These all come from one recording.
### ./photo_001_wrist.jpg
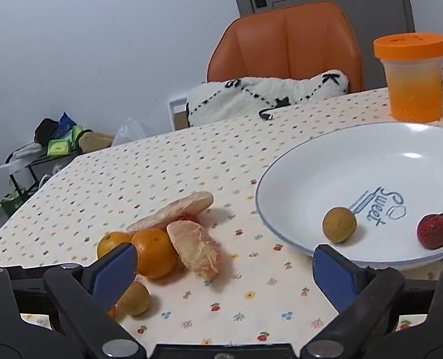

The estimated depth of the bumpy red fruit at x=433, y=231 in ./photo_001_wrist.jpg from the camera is 20.1 cm.
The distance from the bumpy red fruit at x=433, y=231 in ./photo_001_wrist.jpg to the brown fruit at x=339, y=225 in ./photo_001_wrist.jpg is 6.8 cm.
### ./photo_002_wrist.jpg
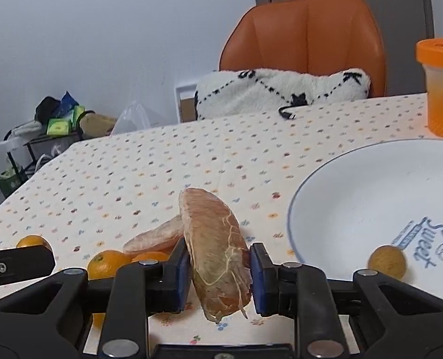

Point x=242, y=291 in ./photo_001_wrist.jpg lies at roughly 24.2 cm from the camera.
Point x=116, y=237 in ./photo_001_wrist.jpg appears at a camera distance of 29.1 cm.
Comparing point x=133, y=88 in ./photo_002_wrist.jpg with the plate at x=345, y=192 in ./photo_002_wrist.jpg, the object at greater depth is point x=133, y=88 in ./photo_002_wrist.jpg.
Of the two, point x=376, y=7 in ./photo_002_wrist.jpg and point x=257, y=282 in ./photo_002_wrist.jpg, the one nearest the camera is point x=257, y=282 in ./photo_002_wrist.jpg.
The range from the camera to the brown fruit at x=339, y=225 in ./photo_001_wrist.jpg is 23.7 cm.
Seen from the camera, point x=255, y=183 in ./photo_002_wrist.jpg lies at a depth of 34.6 cm.
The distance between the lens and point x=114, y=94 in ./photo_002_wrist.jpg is 182.1 cm.
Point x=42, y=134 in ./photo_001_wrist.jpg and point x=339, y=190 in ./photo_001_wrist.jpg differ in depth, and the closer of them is point x=339, y=190 in ./photo_001_wrist.jpg.
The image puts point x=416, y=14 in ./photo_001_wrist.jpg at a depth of 139.4 cm.
